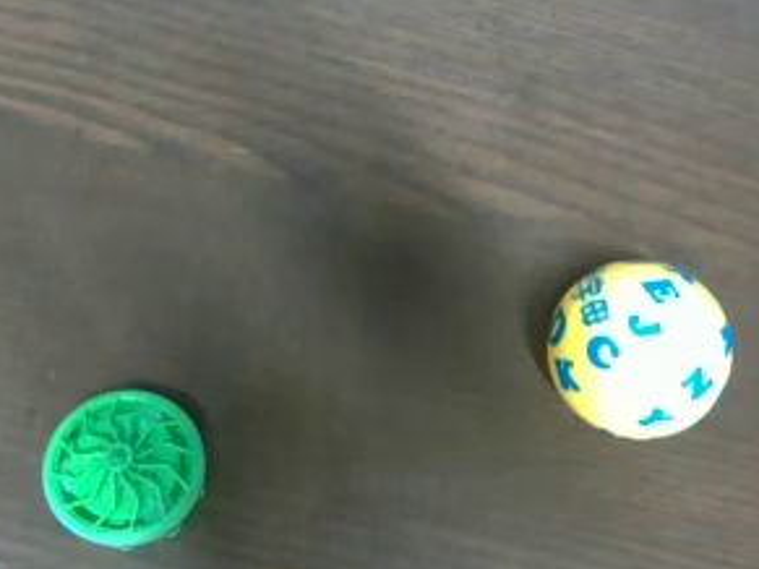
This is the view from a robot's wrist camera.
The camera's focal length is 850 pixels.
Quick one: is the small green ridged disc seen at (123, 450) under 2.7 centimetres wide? No.
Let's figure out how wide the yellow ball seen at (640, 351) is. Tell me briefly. 6.3 centimetres wide.
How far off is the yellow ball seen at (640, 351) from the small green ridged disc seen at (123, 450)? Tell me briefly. About 17.5 centimetres, straight-line.
